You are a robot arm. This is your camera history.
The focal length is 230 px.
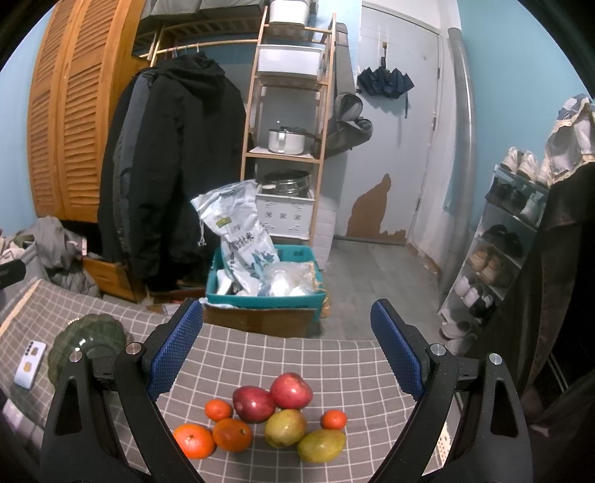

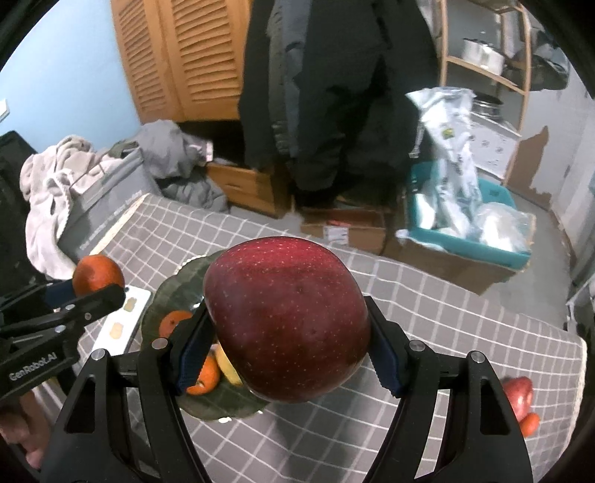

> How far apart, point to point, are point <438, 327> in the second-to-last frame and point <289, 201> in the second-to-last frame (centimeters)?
Somewhere around 103.8 cm.
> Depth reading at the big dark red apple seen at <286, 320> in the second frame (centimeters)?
That's 7.3 cm.
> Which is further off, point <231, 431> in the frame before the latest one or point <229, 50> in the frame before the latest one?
My answer is point <229, 50> in the frame before the latest one.
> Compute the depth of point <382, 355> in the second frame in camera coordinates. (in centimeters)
Roughly 7.6 cm.
